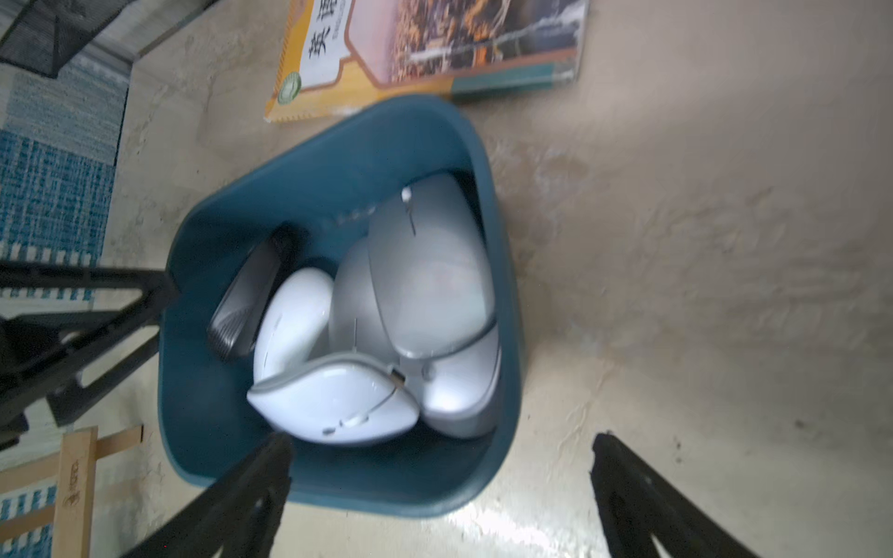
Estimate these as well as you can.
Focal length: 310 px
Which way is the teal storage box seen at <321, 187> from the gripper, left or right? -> left
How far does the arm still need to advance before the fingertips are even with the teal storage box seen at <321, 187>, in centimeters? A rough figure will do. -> 14
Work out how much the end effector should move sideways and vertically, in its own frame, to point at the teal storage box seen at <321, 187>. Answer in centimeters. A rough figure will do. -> left: 8, then up: 5
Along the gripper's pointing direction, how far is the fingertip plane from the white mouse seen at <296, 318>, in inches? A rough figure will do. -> 4
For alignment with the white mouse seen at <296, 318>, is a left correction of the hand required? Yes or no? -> Yes.
